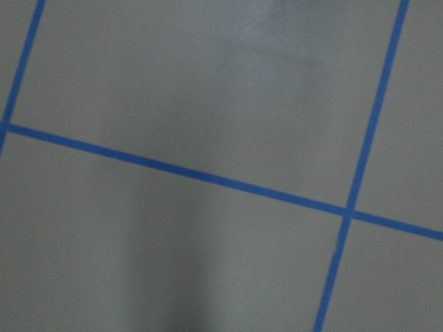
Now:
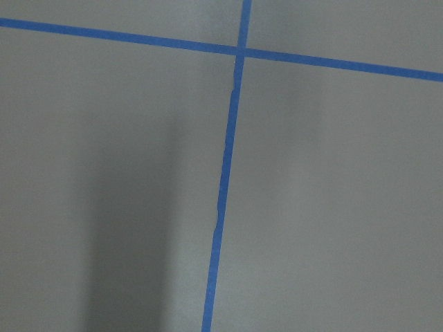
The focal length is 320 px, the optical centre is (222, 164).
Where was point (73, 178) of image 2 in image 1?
[123, 257]
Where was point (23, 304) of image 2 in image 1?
out of view
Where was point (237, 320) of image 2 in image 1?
out of view
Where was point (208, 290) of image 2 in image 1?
out of view
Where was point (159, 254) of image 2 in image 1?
out of view
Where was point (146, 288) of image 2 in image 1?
out of view
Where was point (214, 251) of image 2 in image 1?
out of view
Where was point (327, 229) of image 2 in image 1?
out of view
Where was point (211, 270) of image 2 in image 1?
out of view
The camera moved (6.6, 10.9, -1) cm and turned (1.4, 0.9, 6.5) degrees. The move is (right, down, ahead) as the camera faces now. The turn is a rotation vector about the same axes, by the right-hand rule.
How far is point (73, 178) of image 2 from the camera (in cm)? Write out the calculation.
In image 1: (123, 257)
Lens distortion: small
Without the rotation = (123, 257) rotated by (-1.4, -0.9, -6.5) degrees = (128, 277)
Parallax in y = 277 - 178 = 99 px
Pixels from centre = 277 - 164 = 113 px
Depth = (focal length × move down - pixels from centre × move ahead) / parallax = (320 × 10.9 - 113 × (-1)) / 99 = (3488 - (-113)) / 99 = 3601 / 99 = 36.4 cm
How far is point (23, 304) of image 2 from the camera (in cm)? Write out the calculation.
In image 1: out of view, so can't triangulate
Depth ≈ 35.7 cm
